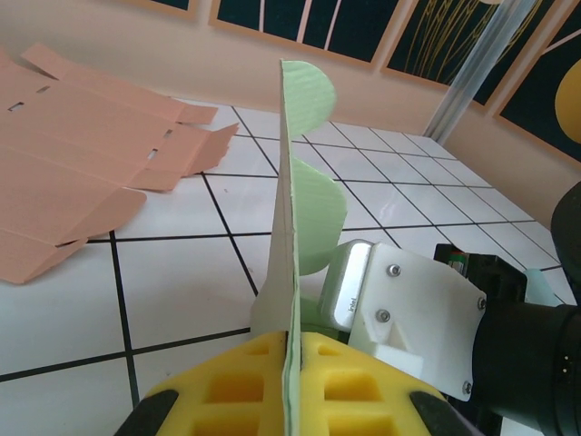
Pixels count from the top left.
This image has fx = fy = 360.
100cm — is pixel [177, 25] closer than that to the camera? Yes
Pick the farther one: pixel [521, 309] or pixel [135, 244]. Pixel [135, 244]
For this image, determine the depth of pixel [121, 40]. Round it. About 48cm
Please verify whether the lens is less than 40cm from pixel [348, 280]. Yes
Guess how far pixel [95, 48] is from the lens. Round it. About 48cm
